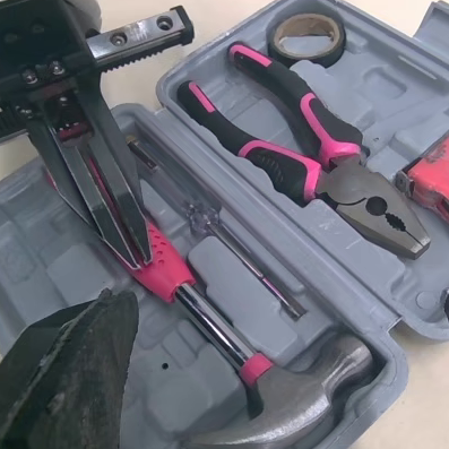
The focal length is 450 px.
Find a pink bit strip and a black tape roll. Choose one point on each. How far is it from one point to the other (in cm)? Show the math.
Pink bit strip: pixel (312, 166), depth ≈ 20.3 cm
Black tape roll: pixel (302, 25), depth ≈ 25.6 cm
Gap across the image ≈ 9.4 cm
Depth gap = 25.6 - 20.3 = 5.3 cm
Total distance = √(gap across the image² + depth gap²) = √(9.4² + 5.3²) = 10.8 cm
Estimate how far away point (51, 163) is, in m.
0.175
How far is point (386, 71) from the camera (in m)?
0.238
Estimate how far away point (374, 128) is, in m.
0.220
